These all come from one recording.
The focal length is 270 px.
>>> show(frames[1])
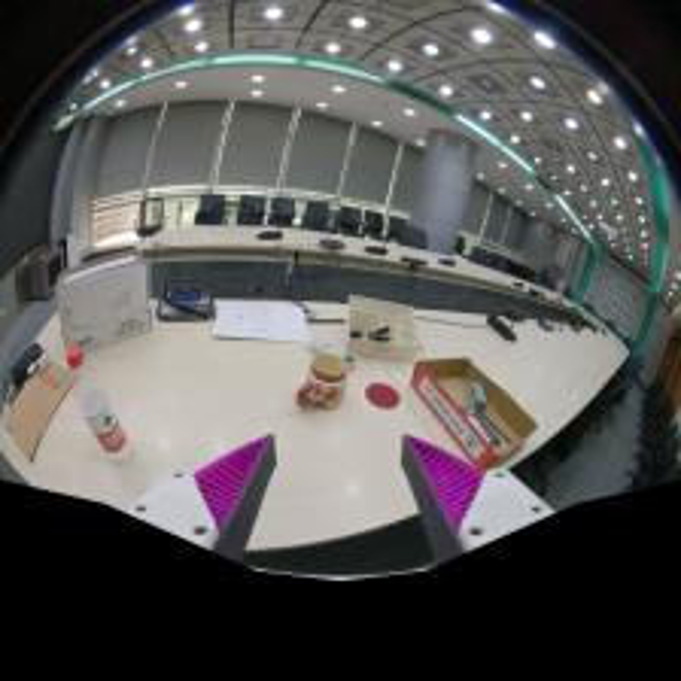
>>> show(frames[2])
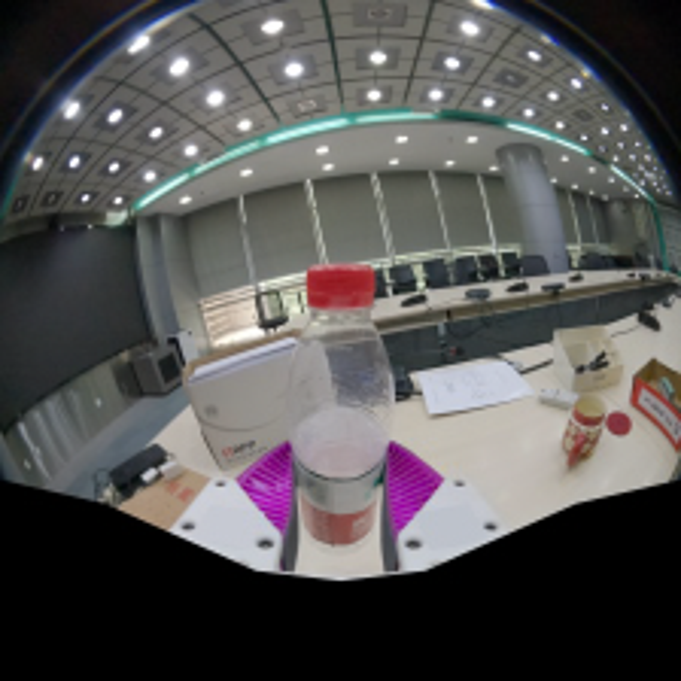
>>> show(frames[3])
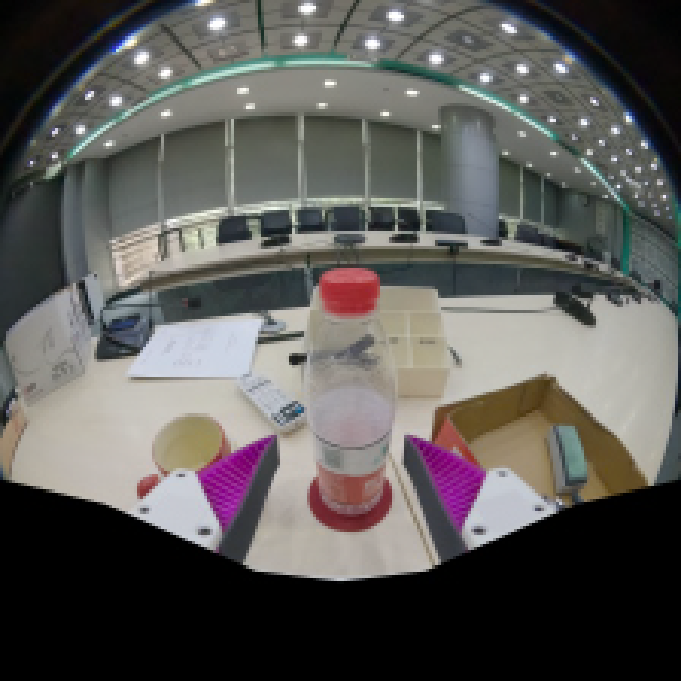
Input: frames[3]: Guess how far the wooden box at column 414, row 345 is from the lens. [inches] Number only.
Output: 15.8
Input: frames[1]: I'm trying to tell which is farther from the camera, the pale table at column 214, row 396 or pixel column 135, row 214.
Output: pixel column 135, row 214
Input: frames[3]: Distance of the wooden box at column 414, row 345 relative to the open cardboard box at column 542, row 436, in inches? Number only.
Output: 9.9
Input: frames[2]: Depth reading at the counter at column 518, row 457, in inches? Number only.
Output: 14.4
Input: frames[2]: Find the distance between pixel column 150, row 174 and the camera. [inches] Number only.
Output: 86.4
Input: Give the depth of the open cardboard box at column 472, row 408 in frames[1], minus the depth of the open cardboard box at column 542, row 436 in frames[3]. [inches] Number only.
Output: 13.8
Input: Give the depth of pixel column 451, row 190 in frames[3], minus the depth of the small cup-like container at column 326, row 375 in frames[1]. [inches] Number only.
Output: 117.8
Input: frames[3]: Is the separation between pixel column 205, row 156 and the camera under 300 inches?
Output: Yes.
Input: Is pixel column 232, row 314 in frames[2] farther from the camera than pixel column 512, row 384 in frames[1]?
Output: Yes.
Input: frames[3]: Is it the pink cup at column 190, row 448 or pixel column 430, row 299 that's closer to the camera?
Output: pink cup at column 190, row 448
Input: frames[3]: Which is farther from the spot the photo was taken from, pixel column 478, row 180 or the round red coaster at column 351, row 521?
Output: pixel column 478, row 180
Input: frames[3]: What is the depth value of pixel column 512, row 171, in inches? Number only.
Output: 196.9
